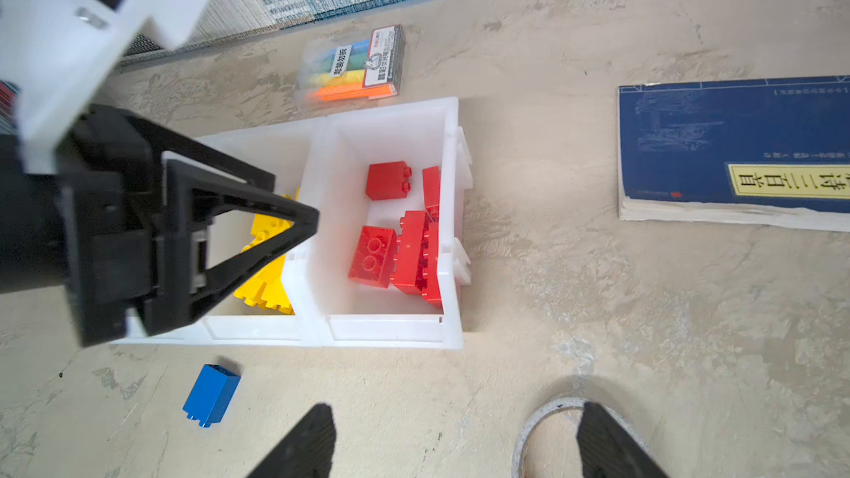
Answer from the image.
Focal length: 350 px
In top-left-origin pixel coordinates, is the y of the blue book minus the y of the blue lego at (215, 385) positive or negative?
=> Negative
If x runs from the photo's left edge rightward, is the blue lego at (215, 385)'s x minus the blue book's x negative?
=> Yes
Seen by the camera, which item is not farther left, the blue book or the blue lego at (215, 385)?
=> The blue book
